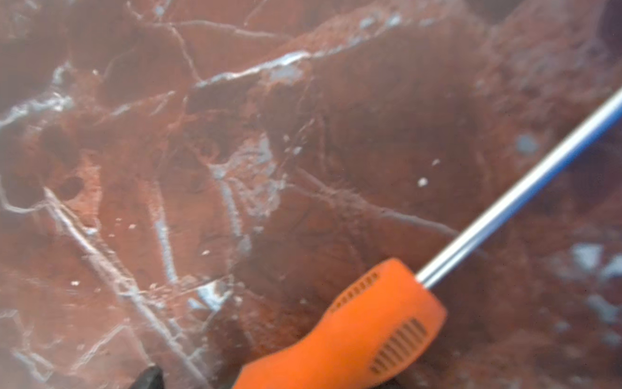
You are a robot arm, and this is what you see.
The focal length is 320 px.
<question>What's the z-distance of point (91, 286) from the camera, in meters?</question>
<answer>0.120</answer>
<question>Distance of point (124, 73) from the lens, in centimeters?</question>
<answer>12.2</answer>
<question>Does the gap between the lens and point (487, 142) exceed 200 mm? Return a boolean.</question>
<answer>false</answer>
